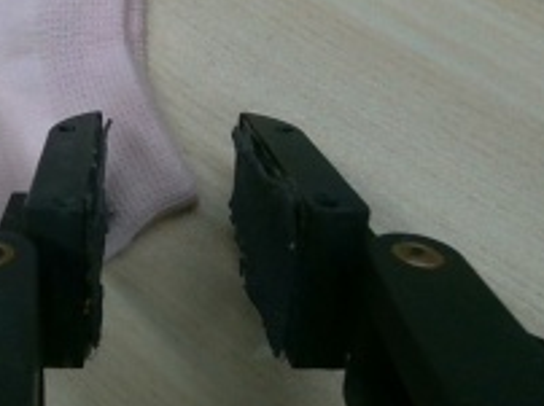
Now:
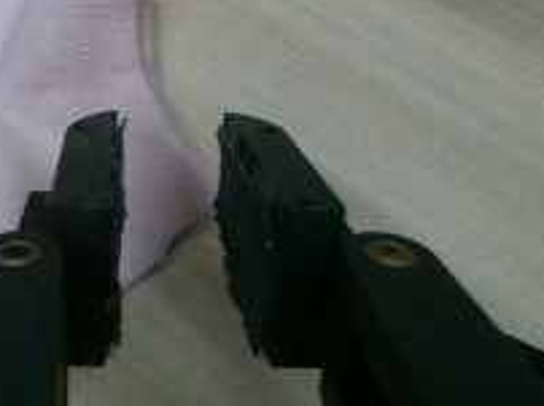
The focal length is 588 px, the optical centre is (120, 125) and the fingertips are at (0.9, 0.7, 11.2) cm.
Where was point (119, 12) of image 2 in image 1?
out of view
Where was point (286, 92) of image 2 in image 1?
[276, 46]
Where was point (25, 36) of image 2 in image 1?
out of view
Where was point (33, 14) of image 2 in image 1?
out of view
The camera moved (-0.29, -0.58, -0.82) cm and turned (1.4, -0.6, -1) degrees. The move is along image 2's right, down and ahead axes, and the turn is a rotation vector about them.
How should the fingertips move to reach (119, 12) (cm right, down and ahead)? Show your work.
Same point in image 1: out of view, so can't triangulate
Depth by eye ≈ 12.3 cm
Right of the camera = (x - centre x) * depth / focal length = (119 - 120) * 12.3 / 588 = 0.0 cm
Down from the camera = (y - centre y) * depth / focal length = (12 - 125) * 12.3 / 588 = -2.4 cm
From the fingertips = (right, down, depth) - fingertips = (0.0, -2.4, 12.3) - (0.9, 0.7, 11.2) = (-0.9, -3.1, 1.1) cm
Between the fingers? no
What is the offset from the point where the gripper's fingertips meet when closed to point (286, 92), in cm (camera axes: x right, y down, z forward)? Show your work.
Same point in image 1: (276, 46)
Lens distortion: small
With the camera's turn undone = (276, 46) rotated by (-1.4, 0.6, 1) degrees = (283, 63)
Parallax in y = 63 - 92 = -29 px
Pixels from centre = 63 - 125 = -62 px
Depth = (focal length * move down - pixels from centre * move ahead) / parallax = (588 * (-0.58) - (-62) * (-0.82)) / (-29) = (-341.04 - 50.84) / (-29) = -391.88 / (-29) = 13.5 cm
Right of the camera = (x - centre x) * depth / focal length = (286 - 120) * 13.5 / 588 = 3.8 cm
Down from the camera = (y - centre y) * depth / focal length = (92 - 125) * 13.5 / 588 = -0.8 cm
From the fingertips = (right, down, depth) - fingertips = (3.8, -0.8, 13.5) - (0.9, 0.7, 11.2) = (2.9, -1.5, 2.3) cm
Between the fingers? no
